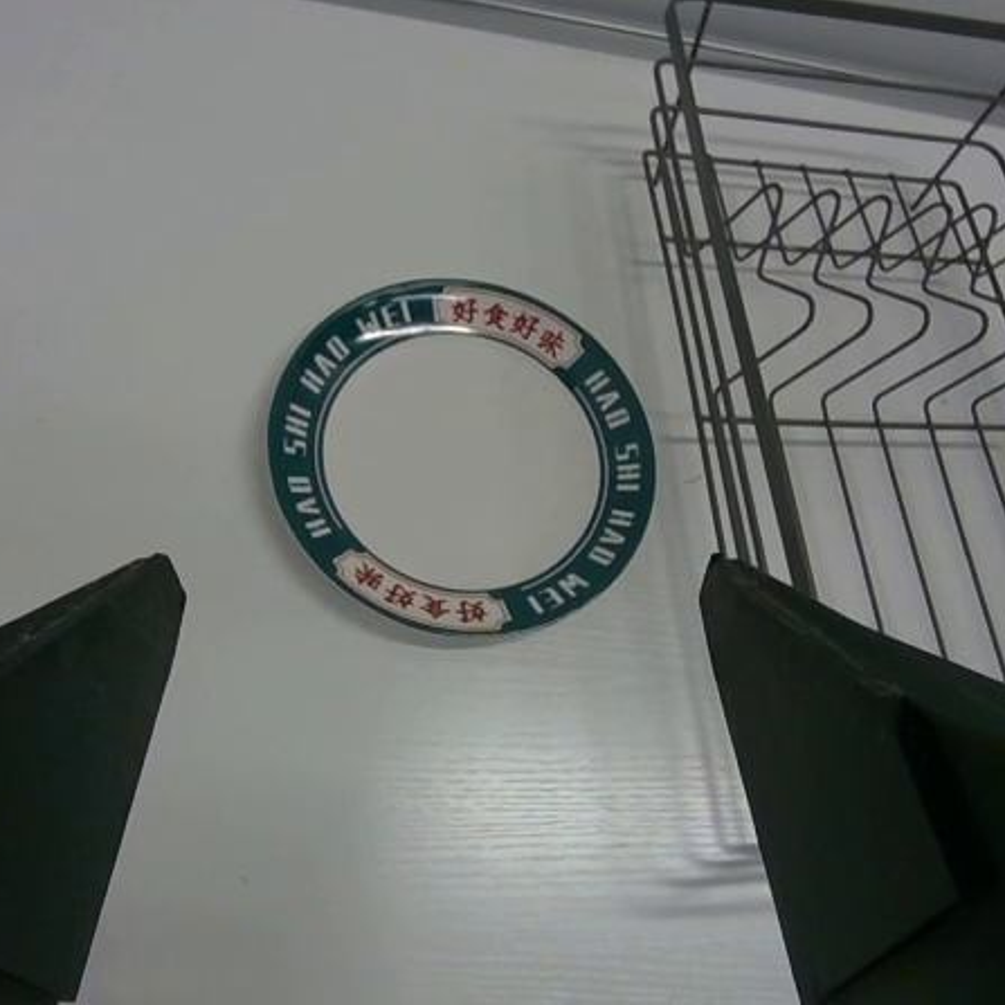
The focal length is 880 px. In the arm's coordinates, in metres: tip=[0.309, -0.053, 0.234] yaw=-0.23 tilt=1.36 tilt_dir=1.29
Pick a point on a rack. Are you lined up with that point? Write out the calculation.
Rack: pixel (934, 419)
Going straight down, the gripper lands at: (337, 780)
Error right in the picture ≈ 0.315 m
Error up in the picture ≈ 0.193 m
Picture right, in the arm's axes = (cos(yaw), sin(yaw)) = (cos(-0.23), sin(-0.23)) = (0.974, -0.228)
Picture up, in the arm's axes = (-sin(yaw), cos(yaw)) = (0.228, 0.974)
Move = error right · picture right + error up · picture up = 0.315 · (0.974, -0.228) + 0.193 · (0.228, 0.974) = (0.351, 0.116) m
Target = tip + move = (0.309, -0.053) + (0.351, 0.116) = (0.660, 0.063) m
Length of the move = √(0.351² + 0.116²) = 0.370 m
Lined up (within 0.02 m)? 0.370 ≥ 0.02, so no
